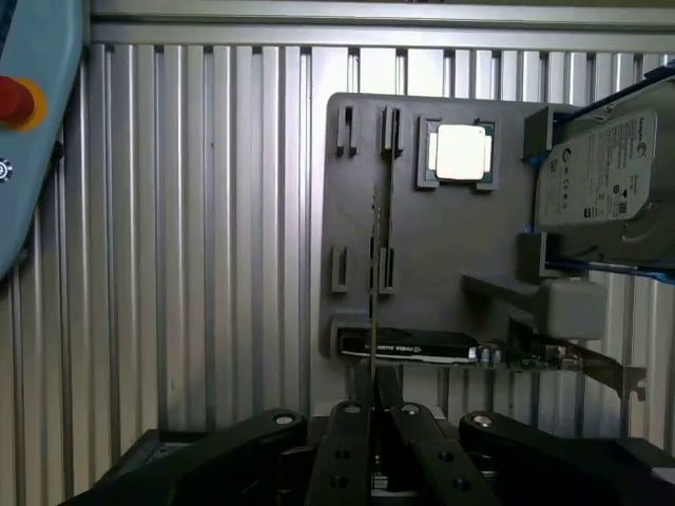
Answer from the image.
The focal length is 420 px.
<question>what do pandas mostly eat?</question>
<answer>pandas mostly eat bamboo.</answer>
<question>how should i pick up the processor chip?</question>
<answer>gently, by its edges</answer>
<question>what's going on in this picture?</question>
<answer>a robot gripper is over a grey holder plate with computer parts on it, including a processor chip and a hard drive, all on a ridged metal surface.</answer>
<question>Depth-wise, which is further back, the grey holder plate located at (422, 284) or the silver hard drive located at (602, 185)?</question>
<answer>the grey holder plate</answer>
